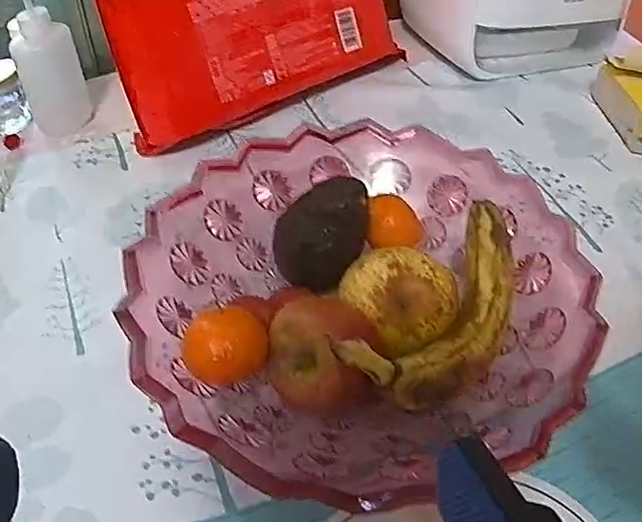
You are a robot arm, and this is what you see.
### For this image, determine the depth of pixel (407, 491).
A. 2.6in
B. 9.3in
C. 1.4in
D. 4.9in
B. 9.3in

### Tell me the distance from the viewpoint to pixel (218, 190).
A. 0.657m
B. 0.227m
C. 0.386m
C. 0.386m

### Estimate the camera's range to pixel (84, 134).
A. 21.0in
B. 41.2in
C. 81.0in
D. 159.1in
A. 21.0in

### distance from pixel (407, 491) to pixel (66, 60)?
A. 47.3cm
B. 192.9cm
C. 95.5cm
A. 47.3cm

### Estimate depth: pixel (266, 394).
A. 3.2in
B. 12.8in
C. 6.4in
B. 12.8in

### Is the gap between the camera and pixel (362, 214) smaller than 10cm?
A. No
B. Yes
A. No

